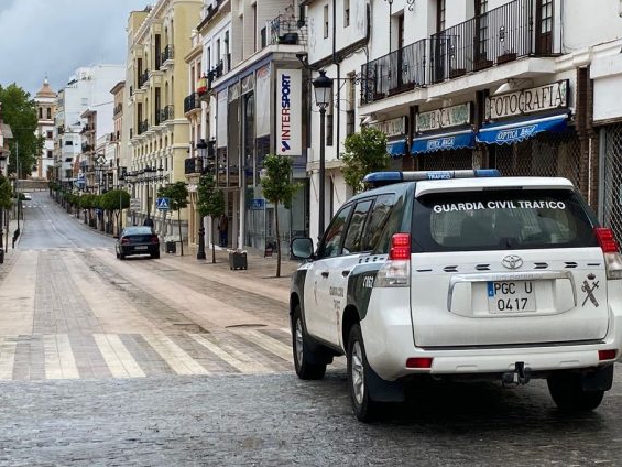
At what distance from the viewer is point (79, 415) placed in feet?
27.7

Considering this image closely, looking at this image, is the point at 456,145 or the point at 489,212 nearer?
the point at 489,212

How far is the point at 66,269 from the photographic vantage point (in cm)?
3799

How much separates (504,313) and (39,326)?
36.6 ft

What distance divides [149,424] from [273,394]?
64.5 inches

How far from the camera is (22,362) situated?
12.1m

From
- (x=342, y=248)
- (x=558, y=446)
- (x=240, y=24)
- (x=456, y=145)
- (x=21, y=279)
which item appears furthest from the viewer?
(x=240, y=24)

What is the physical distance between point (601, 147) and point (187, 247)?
154ft

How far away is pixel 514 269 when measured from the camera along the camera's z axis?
7117 millimetres

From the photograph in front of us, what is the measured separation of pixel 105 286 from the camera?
90.0 feet

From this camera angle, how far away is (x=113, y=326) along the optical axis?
16.6 m

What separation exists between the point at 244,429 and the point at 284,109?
30823 mm

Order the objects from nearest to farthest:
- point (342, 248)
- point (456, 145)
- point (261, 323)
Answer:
point (342, 248) → point (261, 323) → point (456, 145)

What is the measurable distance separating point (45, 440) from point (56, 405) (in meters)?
1.49

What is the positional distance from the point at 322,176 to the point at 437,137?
3.69 meters

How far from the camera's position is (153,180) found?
77241 millimetres

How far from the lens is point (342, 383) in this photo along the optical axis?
10.0 m

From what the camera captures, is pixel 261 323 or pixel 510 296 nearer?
pixel 510 296

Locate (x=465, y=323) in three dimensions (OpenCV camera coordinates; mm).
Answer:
(1053, 613, 7082)

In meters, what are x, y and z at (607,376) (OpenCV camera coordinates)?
(2.18, 1.05, 7.67)

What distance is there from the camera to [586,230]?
7.38 m

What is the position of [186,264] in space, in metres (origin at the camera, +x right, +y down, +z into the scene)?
(-4.93, 1.24, 40.84)

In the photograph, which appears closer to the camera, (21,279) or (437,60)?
(437,60)
